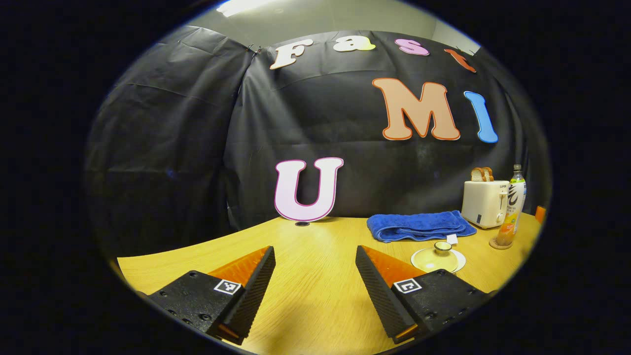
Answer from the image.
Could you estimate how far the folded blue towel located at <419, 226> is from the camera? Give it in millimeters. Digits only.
369
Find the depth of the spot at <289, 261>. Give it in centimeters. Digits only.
28.9
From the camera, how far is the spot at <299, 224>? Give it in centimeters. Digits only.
57.0
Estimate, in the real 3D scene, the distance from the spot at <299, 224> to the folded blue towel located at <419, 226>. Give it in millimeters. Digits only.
415
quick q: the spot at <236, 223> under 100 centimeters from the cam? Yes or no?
Yes
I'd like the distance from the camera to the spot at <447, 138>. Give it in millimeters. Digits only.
453
